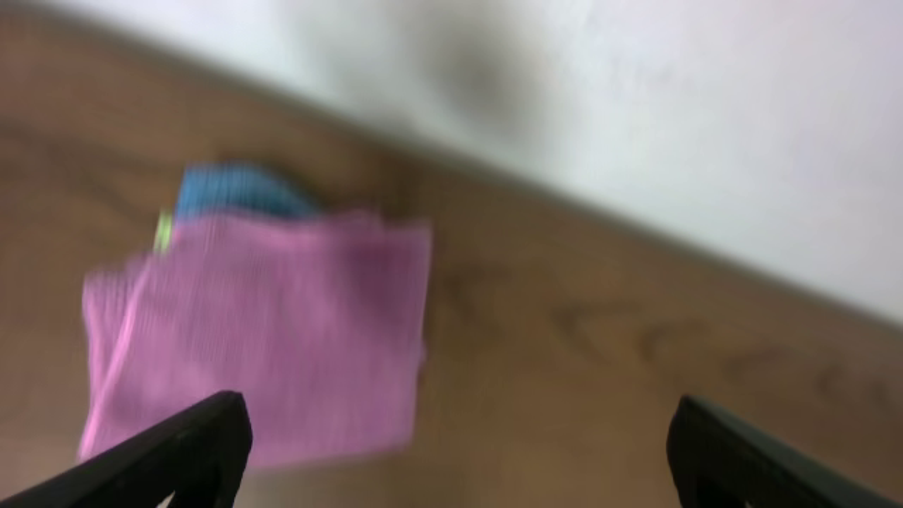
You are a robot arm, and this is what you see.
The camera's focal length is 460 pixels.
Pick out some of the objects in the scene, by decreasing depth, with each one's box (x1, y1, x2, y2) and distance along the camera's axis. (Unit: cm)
blue cloth: [175, 162, 320, 220], 30.2 cm
pink cloth: [79, 214, 430, 467], 25.9 cm

